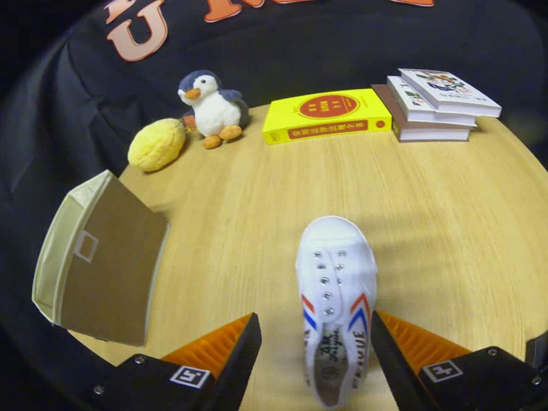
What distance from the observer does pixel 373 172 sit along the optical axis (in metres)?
0.355

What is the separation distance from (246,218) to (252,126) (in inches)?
12.93

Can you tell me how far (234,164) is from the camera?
483 millimetres

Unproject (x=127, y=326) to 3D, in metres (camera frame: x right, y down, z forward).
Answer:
(-0.227, 0.192, 0.248)

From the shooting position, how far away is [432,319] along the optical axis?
186 millimetres

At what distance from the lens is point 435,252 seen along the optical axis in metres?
0.237

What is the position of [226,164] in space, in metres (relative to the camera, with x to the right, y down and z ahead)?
(-0.103, -0.101, 0.493)

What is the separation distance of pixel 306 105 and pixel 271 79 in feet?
0.876

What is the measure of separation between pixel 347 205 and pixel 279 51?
601 mm

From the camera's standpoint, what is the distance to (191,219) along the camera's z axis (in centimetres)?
41.8

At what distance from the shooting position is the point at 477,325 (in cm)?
15.5

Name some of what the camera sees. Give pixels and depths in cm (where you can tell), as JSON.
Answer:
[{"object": "wooden table", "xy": [453, 214], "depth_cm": 26.0}, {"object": "yellow lumpy toy", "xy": [157, 144], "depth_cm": 52.9}, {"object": "yellow book", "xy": [326, 115], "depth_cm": 45.2}, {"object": "plush penguin", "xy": [212, 107], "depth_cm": 50.5}, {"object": "box", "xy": [97, 263]}]

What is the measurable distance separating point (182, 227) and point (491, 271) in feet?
1.634

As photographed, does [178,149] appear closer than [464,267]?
No

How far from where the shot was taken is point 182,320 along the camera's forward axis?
0.283m

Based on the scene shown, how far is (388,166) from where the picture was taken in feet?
1.162

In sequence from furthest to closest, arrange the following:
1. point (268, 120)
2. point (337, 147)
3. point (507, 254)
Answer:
point (268, 120) → point (337, 147) → point (507, 254)

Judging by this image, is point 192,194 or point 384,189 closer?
point 384,189
